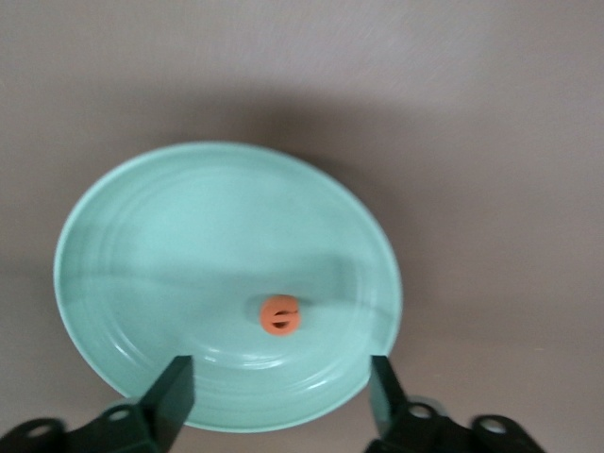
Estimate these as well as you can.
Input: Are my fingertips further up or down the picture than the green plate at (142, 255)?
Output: Down
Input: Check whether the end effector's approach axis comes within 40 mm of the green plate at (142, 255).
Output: No
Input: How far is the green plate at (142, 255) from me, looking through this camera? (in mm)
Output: 215
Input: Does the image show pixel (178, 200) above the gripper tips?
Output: Yes
